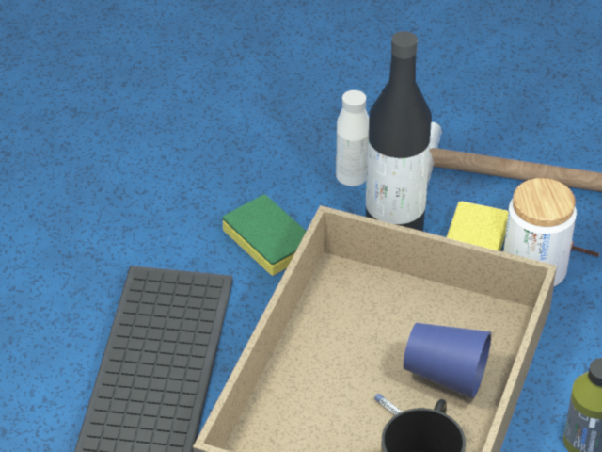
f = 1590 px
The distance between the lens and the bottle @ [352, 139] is 6.7ft.
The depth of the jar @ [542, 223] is 6.2ft.
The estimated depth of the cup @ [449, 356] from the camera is 5.9ft.
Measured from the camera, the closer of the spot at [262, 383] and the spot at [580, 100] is the spot at [262, 383].
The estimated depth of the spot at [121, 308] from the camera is 6.3ft.
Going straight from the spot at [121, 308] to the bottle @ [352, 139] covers 1.2ft.
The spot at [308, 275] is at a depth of 6.4ft.
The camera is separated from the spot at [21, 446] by 5.9ft.
